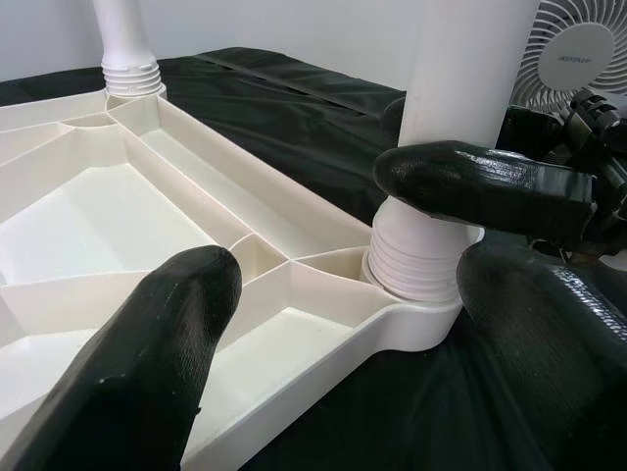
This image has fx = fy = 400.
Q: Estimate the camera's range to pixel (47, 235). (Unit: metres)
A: 0.249 metres or so.
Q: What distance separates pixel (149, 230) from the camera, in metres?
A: 0.251 metres or so.
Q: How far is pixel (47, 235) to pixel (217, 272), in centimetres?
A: About 21.9 centimetres, straight-line.
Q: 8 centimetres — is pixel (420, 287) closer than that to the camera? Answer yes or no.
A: no
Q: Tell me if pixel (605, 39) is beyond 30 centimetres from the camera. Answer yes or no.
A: yes
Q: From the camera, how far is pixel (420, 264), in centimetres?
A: Roughly 16.5 centimetres from the viewpoint.
